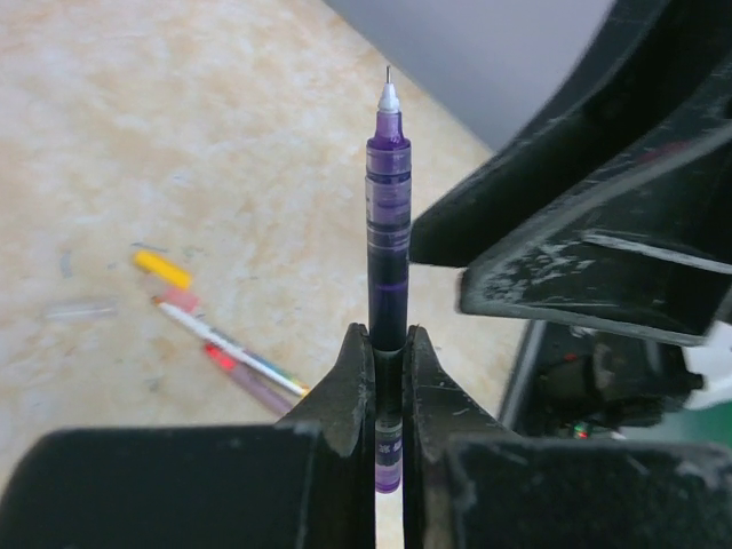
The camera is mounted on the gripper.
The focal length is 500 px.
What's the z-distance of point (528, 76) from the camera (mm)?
Estimated at 597 millimeters.
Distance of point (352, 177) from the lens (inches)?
Its depth is about 19.4 inches.
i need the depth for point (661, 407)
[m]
Depth: 0.383 meters.
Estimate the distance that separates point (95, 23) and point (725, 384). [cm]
About 58.5 centimeters apart.
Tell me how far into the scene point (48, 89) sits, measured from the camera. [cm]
Its depth is about 38.1 centimeters.
